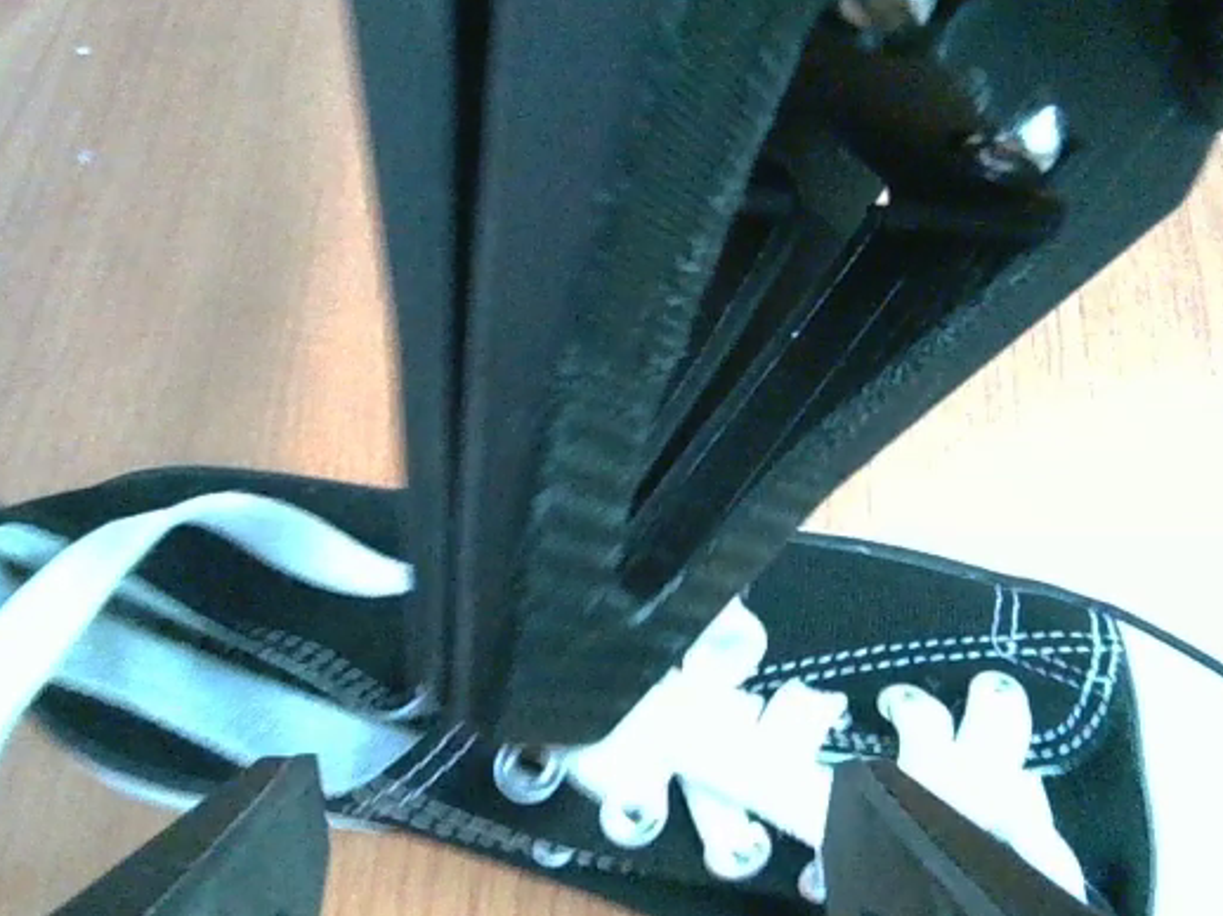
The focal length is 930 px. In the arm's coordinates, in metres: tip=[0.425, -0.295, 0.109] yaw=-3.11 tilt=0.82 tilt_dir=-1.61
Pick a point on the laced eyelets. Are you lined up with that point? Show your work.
Laced eyelets: at (768, 763)
Where the gripper would land if lowered straight down: (557, 828)
Error right in the picture ≈ 0.031 m
Error up in the picture ≈ 0.009 m
Picture right, in the arm's axes = (cos(yaw), sin(yaw)) = (cos(-3.11), sin(-3.11)) = (-1.000, -0.032)
Picture up, in the arm's axes = (-sin(yaw), cos(yaw)) = (0.032, -1.000)
Move = error right × picture right + error up × picture up = 0.031 × (-1.000, -0.032) + 0.009 × (0.032, -1.000) = (-0.031, -0.010) m
Goal = tip + move = (0.425, -0.295) + (-0.031, -0.010) = (0.394, -0.305) m
Distance to move = √((-0.031)² + (-0.010)²) = 0.033 m
Lined up (within 0.02 m)? 0.033 ≥ 0.02, so no
